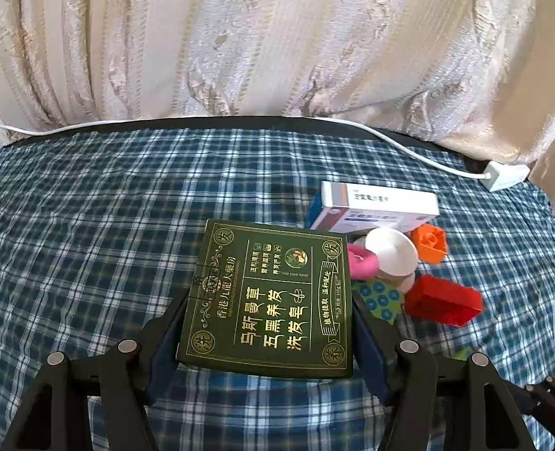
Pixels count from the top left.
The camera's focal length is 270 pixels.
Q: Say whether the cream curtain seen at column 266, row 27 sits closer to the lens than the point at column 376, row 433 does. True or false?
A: false
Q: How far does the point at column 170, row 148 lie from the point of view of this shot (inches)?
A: 12.2in
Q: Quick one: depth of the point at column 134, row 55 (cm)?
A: 27.1cm
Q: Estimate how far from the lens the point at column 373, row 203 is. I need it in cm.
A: 18.3cm
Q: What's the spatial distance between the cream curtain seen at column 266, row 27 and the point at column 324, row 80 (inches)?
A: 4.3in
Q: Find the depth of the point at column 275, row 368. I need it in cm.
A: 8.3cm
